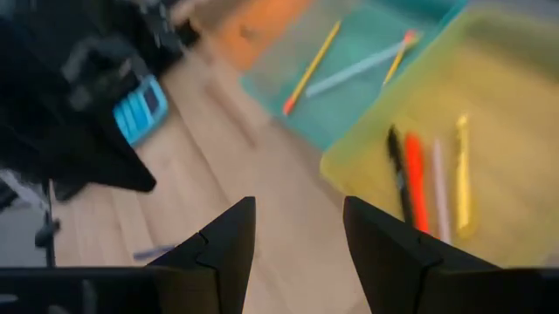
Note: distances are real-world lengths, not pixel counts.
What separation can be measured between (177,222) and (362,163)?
0.929ft

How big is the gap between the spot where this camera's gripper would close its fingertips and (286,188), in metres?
0.27

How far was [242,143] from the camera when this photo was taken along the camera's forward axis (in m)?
0.45

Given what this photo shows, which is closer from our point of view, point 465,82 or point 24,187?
point 465,82

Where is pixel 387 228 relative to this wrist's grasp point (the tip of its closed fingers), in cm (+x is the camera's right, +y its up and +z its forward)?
(1.9, -0.1, -3.2)

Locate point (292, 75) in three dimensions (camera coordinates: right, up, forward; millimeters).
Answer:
(22, 136, 466)

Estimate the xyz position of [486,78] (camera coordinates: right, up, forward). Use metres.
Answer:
(0.251, 0.095, 0.339)

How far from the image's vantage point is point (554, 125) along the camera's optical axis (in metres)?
0.29

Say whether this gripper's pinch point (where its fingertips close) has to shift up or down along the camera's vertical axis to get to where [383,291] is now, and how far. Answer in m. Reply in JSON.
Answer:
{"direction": "down", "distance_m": 0.018}

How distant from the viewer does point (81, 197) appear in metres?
0.55

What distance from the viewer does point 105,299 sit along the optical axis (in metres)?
0.03

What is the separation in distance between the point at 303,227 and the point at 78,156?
0.816 ft

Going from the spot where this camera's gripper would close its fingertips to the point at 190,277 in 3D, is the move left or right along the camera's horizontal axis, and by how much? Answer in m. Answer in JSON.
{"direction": "left", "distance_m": 0.023}

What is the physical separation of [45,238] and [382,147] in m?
0.62

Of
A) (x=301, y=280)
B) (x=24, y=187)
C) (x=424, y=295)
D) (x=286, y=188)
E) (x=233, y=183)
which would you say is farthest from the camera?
(x=24, y=187)

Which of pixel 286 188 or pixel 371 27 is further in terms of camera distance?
pixel 371 27

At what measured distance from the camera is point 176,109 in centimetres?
55.2

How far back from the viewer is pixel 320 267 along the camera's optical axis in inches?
12.68

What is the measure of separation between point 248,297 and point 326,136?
0.752 feet

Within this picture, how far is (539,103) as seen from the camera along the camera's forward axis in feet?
1.00

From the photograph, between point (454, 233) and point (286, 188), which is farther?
point (286, 188)

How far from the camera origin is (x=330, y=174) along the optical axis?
33.5 centimetres

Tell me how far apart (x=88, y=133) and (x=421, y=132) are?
337 millimetres

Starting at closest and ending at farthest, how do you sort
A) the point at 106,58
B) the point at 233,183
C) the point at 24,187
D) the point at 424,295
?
the point at 424,295 < the point at 106,58 < the point at 233,183 < the point at 24,187

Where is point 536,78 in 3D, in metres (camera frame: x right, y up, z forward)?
(0.289, 0.090, 0.315)

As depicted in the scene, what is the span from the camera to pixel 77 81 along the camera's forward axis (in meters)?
0.19

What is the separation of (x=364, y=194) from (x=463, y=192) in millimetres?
101
